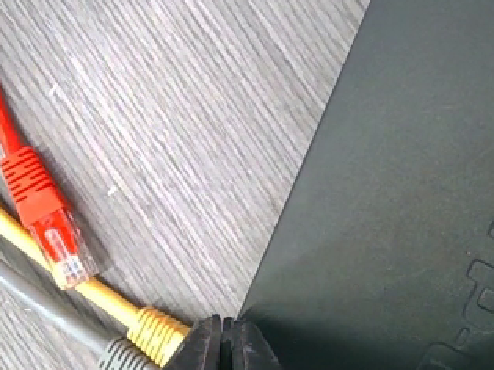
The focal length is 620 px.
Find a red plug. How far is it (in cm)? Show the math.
Pixel: (43, 210)
Edge pixels: (11, 152), (82, 281)
Span in the image = sqrt((82 - 11)^2 + (281 - 152)^2) = 147 px
Physical span: about 4.4 cm
Distance = focal length * physical span / span in the image = 620 * 4.4 / 147 = 18.6 cm
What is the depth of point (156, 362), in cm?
18.0
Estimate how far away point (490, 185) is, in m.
0.122
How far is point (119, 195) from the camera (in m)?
0.183
